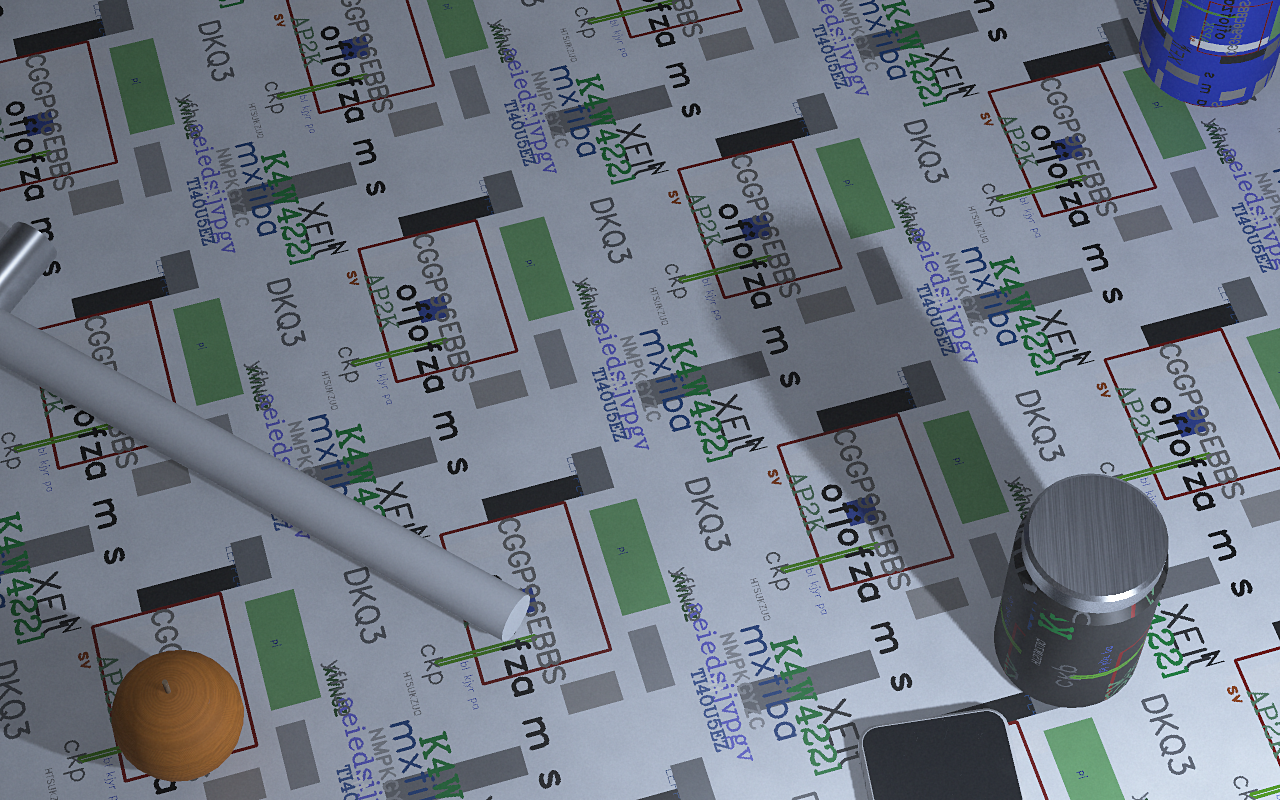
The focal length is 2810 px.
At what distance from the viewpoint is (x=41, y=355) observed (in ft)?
4.544

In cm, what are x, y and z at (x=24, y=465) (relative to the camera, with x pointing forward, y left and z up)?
(138.3, 30.3, -3.2)

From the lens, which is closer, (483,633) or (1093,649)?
(1093,649)

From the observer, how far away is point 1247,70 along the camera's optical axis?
4.750ft

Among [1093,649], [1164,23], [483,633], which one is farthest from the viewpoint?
[1164,23]

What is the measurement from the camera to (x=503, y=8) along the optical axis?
1.518 metres

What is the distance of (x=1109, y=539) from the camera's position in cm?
122.6

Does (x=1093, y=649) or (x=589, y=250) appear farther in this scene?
(x=589, y=250)

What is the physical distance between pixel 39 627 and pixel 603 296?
32.4cm

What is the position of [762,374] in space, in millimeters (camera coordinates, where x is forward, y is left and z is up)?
(1403, -61, 13)

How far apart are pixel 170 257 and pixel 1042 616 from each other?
49.5 cm

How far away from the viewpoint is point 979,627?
133.3cm

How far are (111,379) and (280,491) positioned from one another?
0.350 ft

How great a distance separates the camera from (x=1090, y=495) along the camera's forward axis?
1237 mm

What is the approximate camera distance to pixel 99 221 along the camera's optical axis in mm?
1454

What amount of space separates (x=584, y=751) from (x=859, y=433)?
0.214m

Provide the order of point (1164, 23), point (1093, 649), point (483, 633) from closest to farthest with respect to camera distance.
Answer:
point (1093, 649) → point (483, 633) → point (1164, 23)

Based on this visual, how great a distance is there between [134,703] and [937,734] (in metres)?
0.366

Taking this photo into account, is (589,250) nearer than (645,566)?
No

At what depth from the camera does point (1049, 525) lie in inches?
48.41

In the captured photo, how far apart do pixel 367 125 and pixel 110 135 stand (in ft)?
0.444

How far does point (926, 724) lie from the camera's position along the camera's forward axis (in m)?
1.300

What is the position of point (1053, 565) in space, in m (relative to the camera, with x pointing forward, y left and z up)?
(1.220, -0.179, -0.072)
